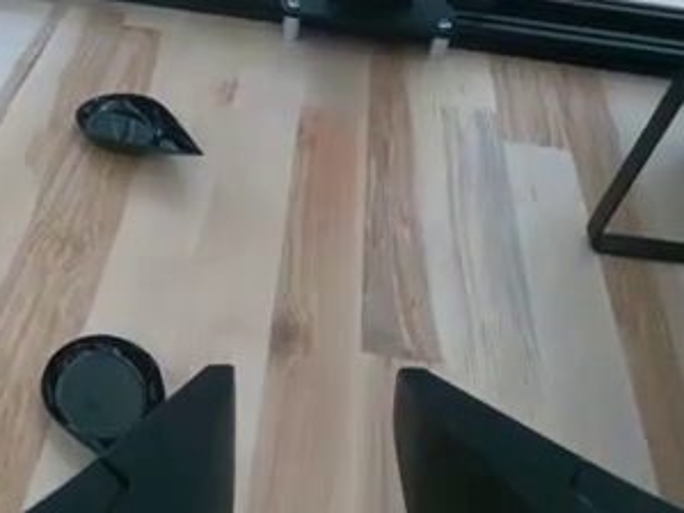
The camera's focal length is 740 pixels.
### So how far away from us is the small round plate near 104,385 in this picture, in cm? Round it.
31cm

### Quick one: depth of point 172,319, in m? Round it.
0.35m

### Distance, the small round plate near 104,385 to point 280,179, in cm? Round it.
17cm

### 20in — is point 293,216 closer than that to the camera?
yes

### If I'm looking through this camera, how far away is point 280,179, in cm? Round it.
43cm

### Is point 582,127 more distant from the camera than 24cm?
yes

